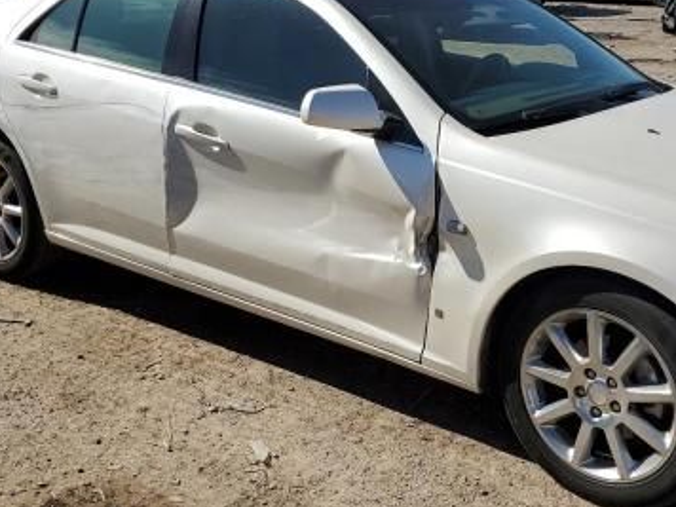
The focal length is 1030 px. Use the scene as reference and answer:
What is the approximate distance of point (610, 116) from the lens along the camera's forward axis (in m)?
3.69

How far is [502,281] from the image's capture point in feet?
10.5

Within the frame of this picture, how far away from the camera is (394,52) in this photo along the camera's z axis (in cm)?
364

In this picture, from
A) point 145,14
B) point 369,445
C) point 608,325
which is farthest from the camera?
point 145,14

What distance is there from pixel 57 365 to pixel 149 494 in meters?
1.11

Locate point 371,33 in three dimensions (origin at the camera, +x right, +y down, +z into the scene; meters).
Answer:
(0.12, -0.80, 3.70)

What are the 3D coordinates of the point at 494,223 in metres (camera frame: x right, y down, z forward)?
(0.49, -0.10, 3.21)

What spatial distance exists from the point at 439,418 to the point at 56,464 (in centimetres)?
134

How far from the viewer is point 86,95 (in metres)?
4.39

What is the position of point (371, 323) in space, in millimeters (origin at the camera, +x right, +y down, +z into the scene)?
(118, 245, 3610)

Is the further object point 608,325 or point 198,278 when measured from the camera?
point 198,278

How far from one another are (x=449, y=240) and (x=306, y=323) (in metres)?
0.74

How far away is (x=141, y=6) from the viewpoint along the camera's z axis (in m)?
4.40

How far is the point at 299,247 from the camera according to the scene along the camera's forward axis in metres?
3.73

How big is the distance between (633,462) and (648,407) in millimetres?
198

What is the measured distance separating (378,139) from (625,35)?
12740 millimetres

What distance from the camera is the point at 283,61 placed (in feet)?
12.7

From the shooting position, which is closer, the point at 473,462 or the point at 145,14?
the point at 473,462

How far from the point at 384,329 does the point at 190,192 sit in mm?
1014

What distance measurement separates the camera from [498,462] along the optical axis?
3498mm

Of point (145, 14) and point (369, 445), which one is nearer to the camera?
point (369, 445)

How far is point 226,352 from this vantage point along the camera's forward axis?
4.40 metres

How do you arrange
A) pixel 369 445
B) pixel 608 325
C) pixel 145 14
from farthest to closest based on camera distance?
pixel 145 14
pixel 369 445
pixel 608 325
